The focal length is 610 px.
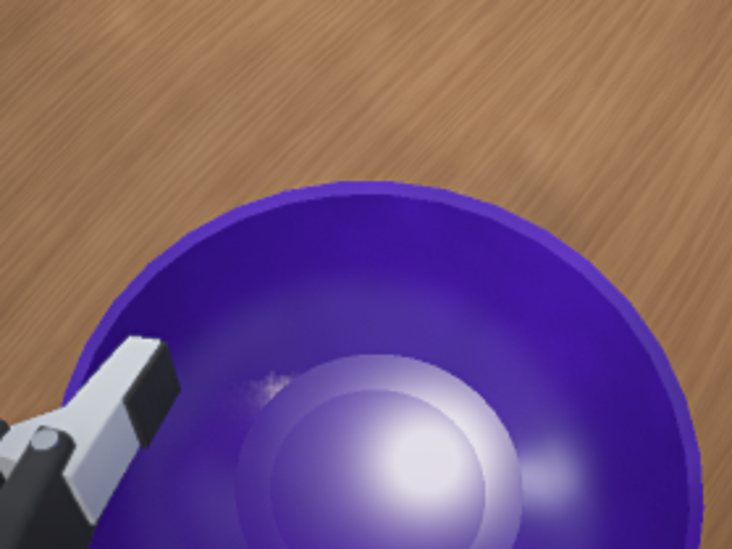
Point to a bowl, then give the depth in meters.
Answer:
[392,495], 0.137 meters

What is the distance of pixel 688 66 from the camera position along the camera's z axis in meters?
0.166

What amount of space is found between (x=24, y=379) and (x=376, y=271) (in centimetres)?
10.8

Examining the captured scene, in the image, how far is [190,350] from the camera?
0.447 ft

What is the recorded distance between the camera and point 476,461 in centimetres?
13.7

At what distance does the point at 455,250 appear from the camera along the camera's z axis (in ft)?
0.425

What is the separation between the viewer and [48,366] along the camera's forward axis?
0.159 m

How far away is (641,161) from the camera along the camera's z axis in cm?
15.9

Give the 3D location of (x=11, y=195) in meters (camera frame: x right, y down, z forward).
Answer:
(-0.117, -0.021, 0.177)

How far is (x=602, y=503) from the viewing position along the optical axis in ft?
0.391

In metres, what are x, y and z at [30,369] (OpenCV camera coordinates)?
(-0.097, 0.031, 0.159)

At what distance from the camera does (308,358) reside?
0.482ft
